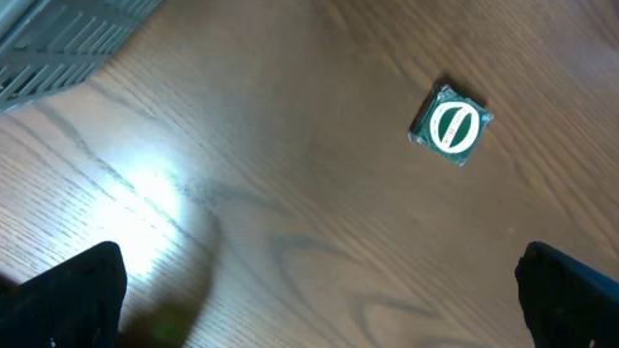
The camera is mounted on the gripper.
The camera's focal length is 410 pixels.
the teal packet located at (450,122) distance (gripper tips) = 13.6 in
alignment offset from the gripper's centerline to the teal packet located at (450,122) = 5.3 in to the right / 4.3 in down
